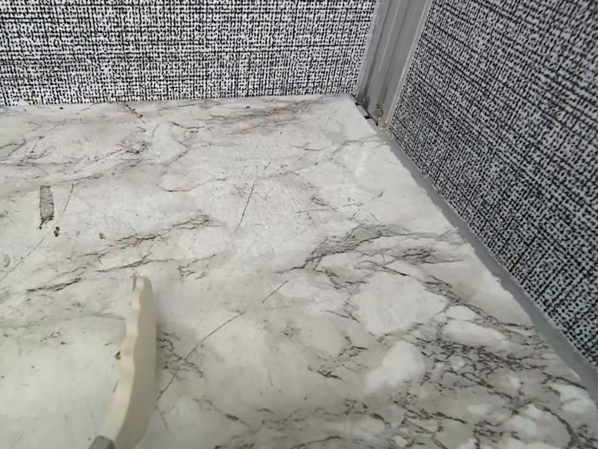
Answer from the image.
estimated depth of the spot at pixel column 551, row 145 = 34 cm
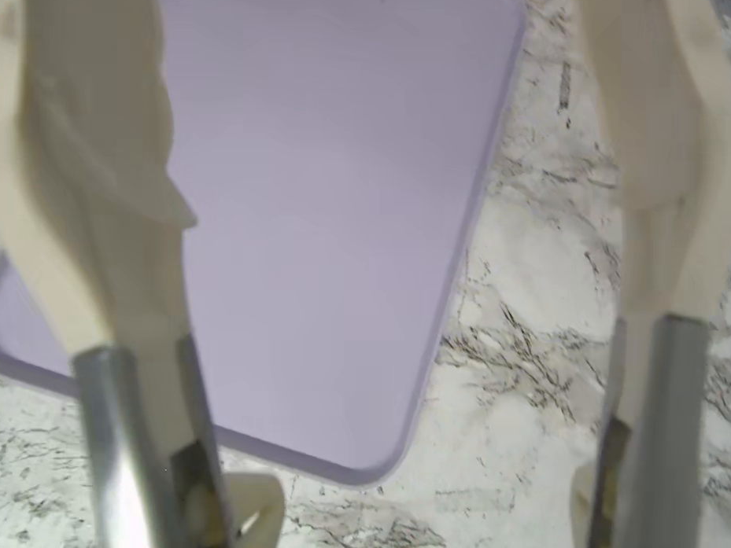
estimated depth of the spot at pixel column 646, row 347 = 7 cm
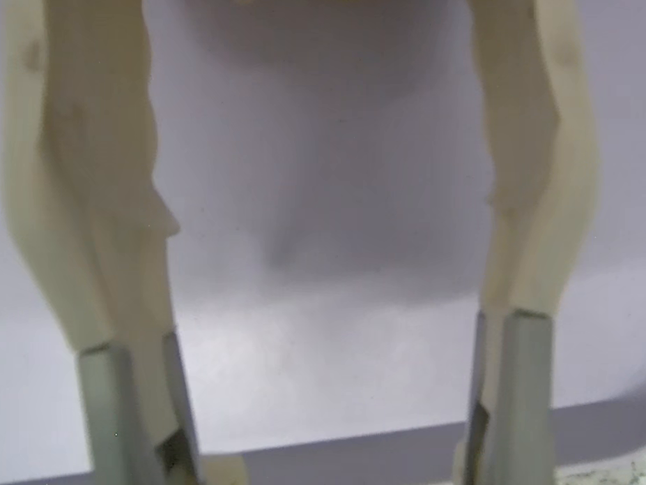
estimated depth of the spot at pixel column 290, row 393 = 13 cm
